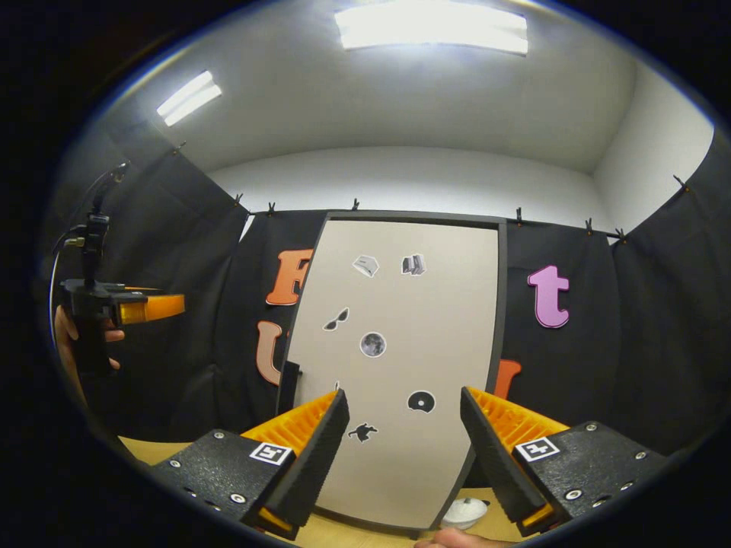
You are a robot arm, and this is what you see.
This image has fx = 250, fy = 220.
The distance from the camera to the cabinet at x=399, y=365 comes out to 402mm.
From where the picture was taken, the point at x=227, y=339 is about 999mm away.
Of the point at x=403, y=328 and the point at x=598, y=288, the camera is closer to the point at x=403, y=328.
From the viewpoint of this photo, the point at x=423, y=336 is 414mm away.
Looking through the camera, the point at x=229, y=336 is about 1010mm away.
The estimated distance from the point at x=250, y=336 to the cabinet at x=399, y=365 is 874mm.
